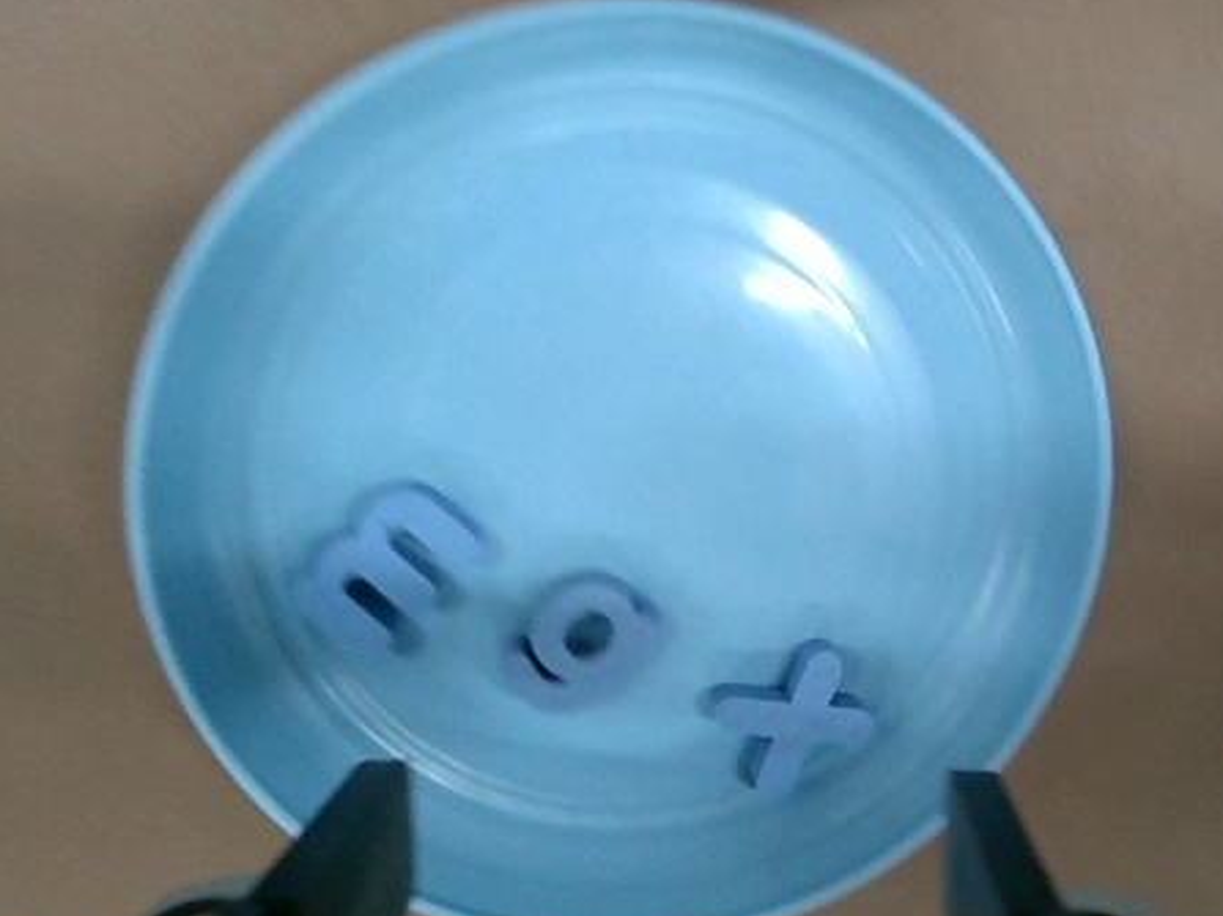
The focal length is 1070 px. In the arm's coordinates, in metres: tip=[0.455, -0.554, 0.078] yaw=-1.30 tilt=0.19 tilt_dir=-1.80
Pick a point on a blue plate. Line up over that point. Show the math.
Blue plate: pixel (637, 289)
Going straight down, the gripper lands at: (643, 651)
Offset right in the image ≈ 0.002 m
Offset up in the image ≈ 0.079 m
Image right, in the arm's axes = (cos(yaw), sin(yaw)) = (cos(-1.30), sin(-1.30)) = (0.267, -0.964)
Image up, in the arm's axes = (-sin(yaw), cos(yaw)) = (0.964, 0.267)
Move = offset right × image right + offset up × image up = 0.002 × (0.267, -0.964) + 0.079 × (0.964, 0.267) = (0.077, 0.019) m
Target = tip + move = (0.455, -0.554) + (0.077, 0.019) = (0.532, -0.535) m
Distance to move = √(0.077² + 0.019²) = 0.079 m
Already lined up (within 0.02 m)? 0.079 ≥ 0.02, so no
